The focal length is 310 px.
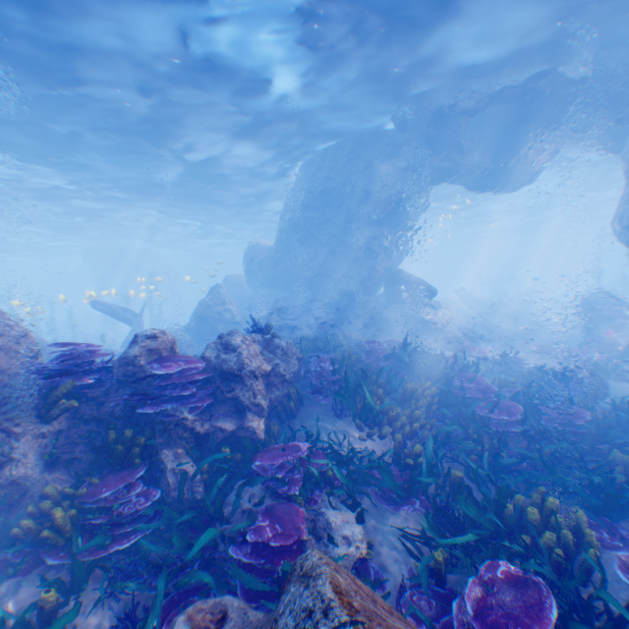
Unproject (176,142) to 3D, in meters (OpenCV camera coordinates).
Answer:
(-7.44, -9.30, 16.95)

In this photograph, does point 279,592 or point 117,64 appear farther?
point 117,64

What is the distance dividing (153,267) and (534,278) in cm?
4833

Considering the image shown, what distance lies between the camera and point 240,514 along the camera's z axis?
5.03 metres

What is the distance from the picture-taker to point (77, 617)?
12.9 ft

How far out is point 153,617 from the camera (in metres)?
3.88

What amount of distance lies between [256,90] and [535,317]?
87.0ft

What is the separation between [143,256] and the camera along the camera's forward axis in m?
47.6

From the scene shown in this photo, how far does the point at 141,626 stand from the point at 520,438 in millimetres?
7553

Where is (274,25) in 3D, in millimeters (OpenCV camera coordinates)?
(-1272, -9246, 10047)

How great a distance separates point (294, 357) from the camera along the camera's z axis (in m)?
7.77

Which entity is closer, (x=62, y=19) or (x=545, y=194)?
(x=62, y=19)

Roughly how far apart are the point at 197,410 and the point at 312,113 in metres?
14.8

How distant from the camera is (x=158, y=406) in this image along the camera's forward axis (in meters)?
5.58

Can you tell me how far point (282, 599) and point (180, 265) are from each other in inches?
3072

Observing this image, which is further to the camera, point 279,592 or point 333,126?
point 333,126

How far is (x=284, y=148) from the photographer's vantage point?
18.5 meters

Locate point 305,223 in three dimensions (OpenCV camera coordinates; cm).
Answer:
(-61, -590, 2041)

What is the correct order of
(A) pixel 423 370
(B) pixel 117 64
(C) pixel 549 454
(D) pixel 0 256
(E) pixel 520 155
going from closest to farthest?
(C) pixel 549 454 → (A) pixel 423 370 → (B) pixel 117 64 → (E) pixel 520 155 → (D) pixel 0 256

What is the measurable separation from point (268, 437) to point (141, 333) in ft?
10.9

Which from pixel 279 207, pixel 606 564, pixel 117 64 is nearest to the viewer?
pixel 606 564

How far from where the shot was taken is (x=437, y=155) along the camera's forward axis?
15773 millimetres

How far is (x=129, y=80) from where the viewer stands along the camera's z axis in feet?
39.7
